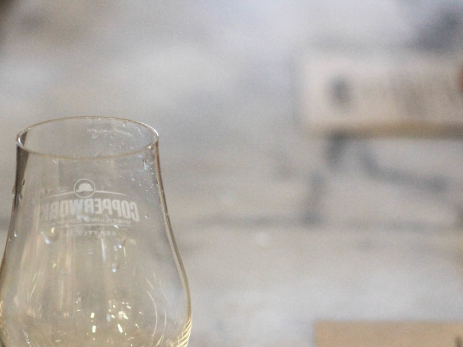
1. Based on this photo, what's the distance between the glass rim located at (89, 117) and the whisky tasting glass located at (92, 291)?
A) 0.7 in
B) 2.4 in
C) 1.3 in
B)
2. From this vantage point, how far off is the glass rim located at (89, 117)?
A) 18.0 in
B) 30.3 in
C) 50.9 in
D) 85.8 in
A)
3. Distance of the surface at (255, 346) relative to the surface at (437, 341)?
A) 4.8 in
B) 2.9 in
B)
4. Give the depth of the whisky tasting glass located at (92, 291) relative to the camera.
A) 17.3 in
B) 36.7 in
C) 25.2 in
A)
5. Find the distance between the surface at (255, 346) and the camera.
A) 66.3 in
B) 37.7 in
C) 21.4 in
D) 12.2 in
C)
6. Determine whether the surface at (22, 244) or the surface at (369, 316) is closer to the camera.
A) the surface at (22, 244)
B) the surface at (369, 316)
A)
